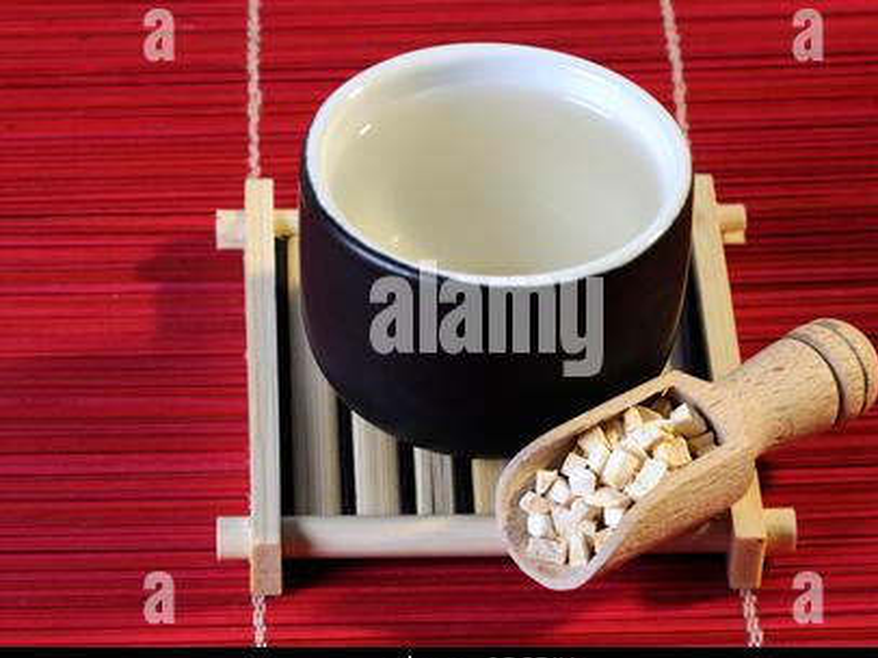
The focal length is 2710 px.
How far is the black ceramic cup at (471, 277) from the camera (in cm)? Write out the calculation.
Edge pixels: (495, 43), (495, 459)
True span ≈ 7.9 cm
Span in pixels = 459 − 43 = 416 px
Depth = focal length × true span ÷ span in pixels = 2710 × 7.9 ÷ 416 = 51.5 cm
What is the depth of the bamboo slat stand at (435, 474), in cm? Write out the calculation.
Edge pixels: (215, 518), (797, 514)
True span ≈ 11.1 cm
Span in pixels = √((797 − 215)² + (518 − 514)²) = 582 px
Depth = focal length × true span ÷ span in pixels = 2710 × 11.1 ÷ 582 = 51.7 cm
